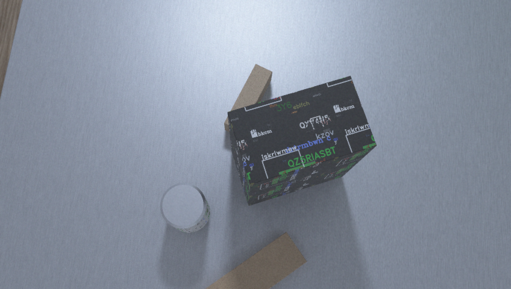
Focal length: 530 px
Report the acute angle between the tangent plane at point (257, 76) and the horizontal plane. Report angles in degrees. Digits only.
0
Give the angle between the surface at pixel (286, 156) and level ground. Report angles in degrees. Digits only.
0
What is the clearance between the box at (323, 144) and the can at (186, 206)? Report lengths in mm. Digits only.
67
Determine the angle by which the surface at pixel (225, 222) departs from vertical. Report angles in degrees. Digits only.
90
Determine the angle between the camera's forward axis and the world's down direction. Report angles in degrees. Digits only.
13
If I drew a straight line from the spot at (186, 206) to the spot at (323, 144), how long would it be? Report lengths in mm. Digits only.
259
